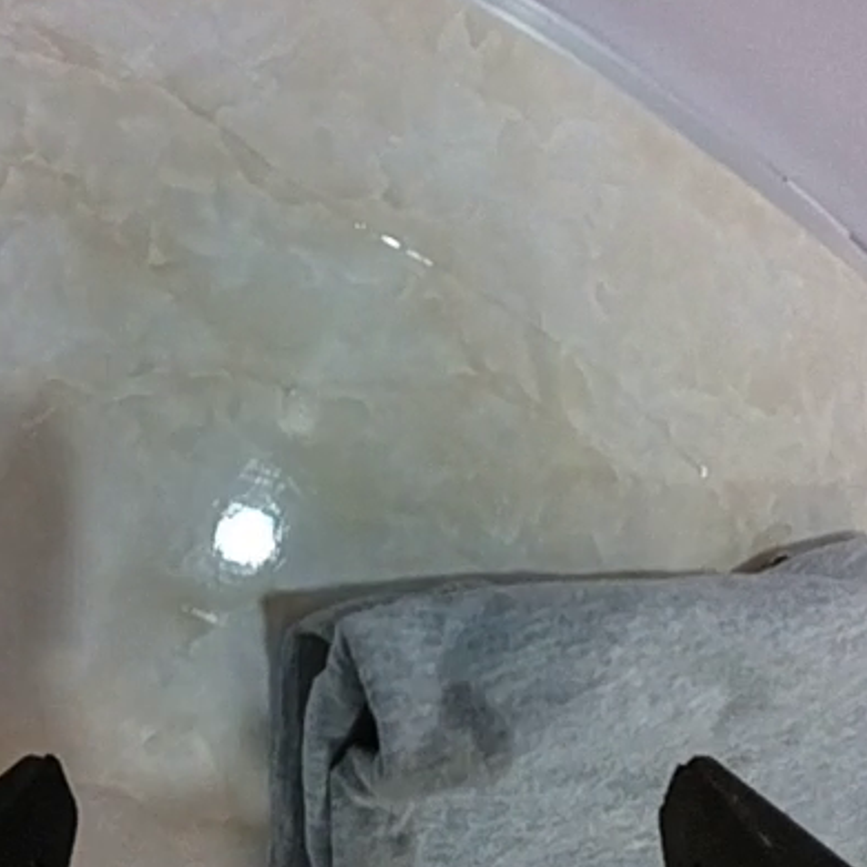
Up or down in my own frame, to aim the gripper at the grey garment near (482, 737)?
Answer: Down
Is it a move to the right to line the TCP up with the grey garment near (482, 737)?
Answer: Yes
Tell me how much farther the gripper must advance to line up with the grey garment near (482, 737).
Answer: 4.1 cm
